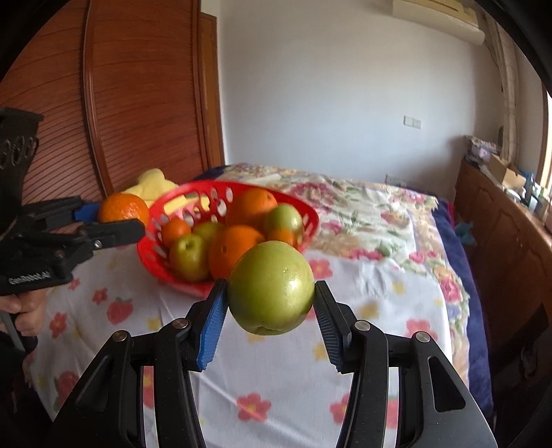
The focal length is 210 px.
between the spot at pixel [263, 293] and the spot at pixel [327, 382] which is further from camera The spot at pixel [327, 382]
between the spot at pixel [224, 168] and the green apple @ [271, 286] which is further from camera The spot at pixel [224, 168]
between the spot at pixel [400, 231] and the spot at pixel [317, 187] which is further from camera The spot at pixel [317, 187]
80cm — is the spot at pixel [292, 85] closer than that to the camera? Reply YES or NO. NO
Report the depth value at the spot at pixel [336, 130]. 172.7cm
